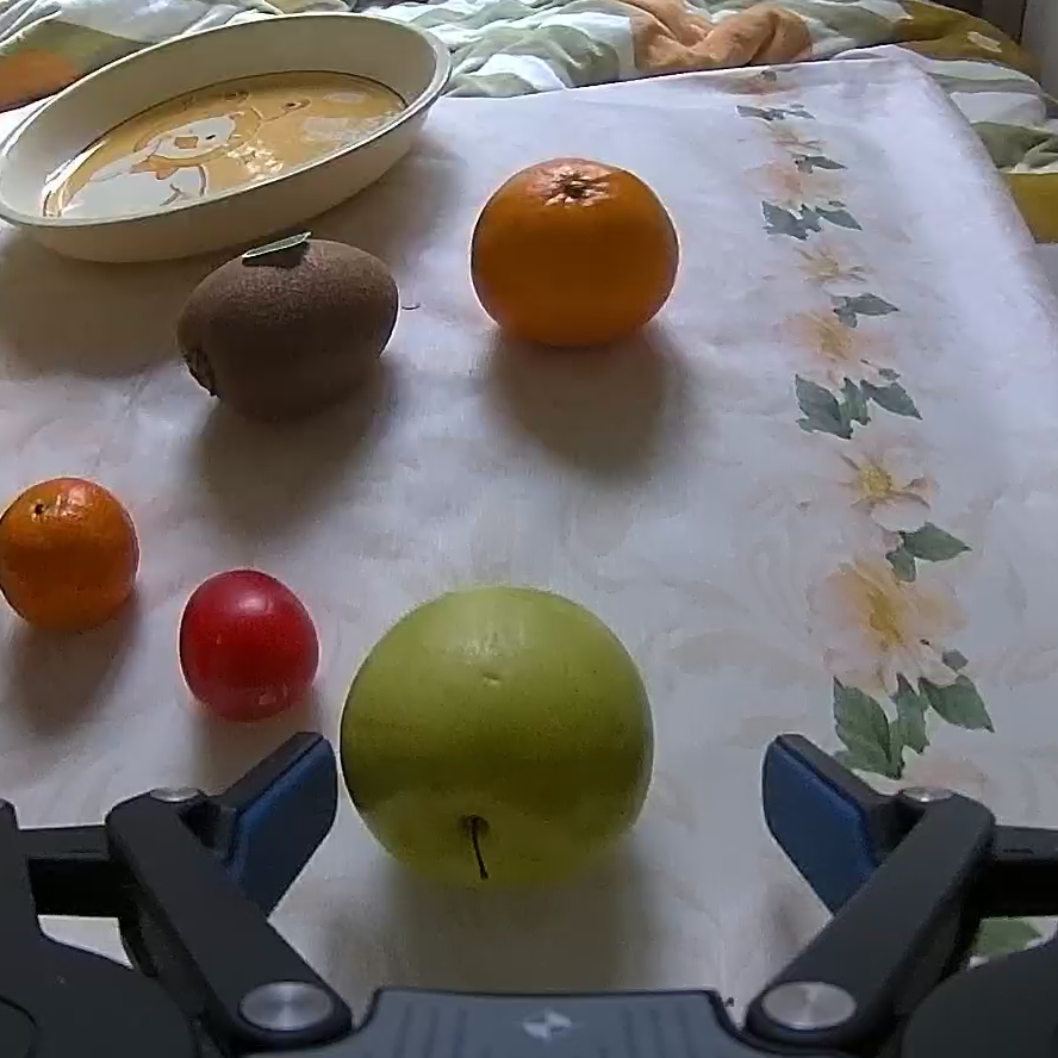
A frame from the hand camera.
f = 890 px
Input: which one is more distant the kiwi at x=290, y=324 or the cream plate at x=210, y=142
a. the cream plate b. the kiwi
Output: a. the cream plate
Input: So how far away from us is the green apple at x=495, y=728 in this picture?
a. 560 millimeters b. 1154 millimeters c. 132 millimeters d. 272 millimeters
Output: c. 132 millimeters
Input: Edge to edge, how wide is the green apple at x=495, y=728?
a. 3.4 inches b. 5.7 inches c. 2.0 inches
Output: c. 2.0 inches
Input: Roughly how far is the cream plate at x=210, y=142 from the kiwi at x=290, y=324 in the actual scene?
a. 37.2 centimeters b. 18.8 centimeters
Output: b. 18.8 centimeters
